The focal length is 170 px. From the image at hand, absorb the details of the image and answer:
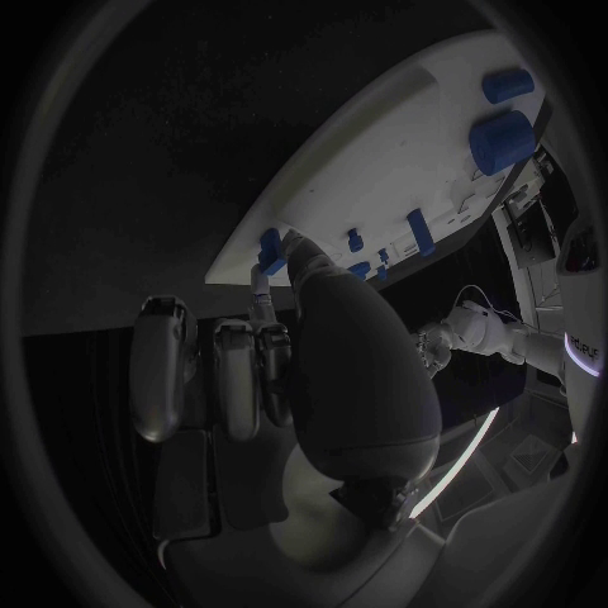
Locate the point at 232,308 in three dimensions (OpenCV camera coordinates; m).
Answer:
(-0.121, 0.006, 0.292)

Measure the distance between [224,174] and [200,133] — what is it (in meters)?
0.03

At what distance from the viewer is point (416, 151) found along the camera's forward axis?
0.248 ft

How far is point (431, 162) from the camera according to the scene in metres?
0.09

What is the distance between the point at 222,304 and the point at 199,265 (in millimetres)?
118

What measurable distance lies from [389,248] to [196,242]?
282 mm

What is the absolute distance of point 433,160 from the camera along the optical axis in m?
0.08

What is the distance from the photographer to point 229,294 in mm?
235

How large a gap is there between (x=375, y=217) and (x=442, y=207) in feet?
0.47

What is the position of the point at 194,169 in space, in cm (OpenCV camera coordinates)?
(-5.8, -6.0, 7.2)

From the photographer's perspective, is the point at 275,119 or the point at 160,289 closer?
the point at 275,119

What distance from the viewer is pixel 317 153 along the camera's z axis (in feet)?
0.26

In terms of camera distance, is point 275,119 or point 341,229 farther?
point 341,229

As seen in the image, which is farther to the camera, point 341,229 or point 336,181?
point 341,229

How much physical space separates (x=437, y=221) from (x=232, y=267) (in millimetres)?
293

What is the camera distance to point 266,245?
12.8cm

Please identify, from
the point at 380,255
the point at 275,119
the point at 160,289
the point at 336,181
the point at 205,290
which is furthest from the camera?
the point at 380,255

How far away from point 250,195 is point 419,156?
11.8 centimetres

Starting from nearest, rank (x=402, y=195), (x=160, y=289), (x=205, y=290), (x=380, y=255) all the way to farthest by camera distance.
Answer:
(x=402, y=195) → (x=160, y=289) → (x=205, y=290) → (x=380, y=255)

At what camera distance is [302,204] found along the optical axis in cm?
9.9

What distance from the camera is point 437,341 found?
1.165 feet

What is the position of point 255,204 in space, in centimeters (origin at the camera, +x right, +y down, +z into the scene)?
(-3.2, -5.8, 11.2)

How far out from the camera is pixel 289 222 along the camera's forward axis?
11.1 centimetres
